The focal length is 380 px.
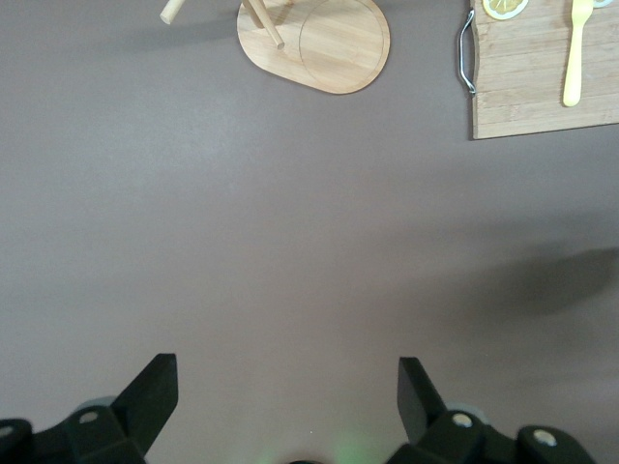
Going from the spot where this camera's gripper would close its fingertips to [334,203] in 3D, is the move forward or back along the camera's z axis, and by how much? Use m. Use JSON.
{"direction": "forward", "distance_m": 0.423}

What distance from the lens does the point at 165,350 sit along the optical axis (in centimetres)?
65.0

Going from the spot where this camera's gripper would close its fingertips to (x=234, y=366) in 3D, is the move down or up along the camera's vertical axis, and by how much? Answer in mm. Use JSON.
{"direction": "down", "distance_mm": 166}

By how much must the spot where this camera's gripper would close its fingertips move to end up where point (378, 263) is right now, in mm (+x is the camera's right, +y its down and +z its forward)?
(117, -18, 442)

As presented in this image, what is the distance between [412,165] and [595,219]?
0.994ft

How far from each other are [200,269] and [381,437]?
0.444m

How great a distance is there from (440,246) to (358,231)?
5.27 inches

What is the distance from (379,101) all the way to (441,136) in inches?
4.21

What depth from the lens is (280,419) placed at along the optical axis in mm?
675

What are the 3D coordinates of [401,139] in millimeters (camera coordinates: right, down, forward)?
(135, -145, 564)

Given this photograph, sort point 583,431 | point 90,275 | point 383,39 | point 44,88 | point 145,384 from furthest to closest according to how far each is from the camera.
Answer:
point 583,431
point 90,275
point 44,88
point 383,39
point 145,384

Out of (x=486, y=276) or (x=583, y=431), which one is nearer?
(x=486, y=276)

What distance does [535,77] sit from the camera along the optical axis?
0.525 metres

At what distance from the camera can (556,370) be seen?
640 mm

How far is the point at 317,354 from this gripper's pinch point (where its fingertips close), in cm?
50.1

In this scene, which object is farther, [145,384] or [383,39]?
[383,39]

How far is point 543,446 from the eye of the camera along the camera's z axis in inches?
3.68

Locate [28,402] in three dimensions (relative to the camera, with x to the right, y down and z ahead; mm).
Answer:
(-518, 304, 678)

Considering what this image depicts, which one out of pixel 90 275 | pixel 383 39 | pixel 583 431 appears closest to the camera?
pixel 383 39

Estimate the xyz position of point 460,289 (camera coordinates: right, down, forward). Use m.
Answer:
(0.243, 0.088, 0.613)

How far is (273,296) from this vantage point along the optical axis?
24.53 inches

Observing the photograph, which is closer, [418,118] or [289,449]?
[418,118]

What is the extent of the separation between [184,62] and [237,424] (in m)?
0.617

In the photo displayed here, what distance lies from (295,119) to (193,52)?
0.176 metres

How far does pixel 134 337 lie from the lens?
0.646 metres

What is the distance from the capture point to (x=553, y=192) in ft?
1.889

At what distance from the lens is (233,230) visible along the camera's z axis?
1.970 ft
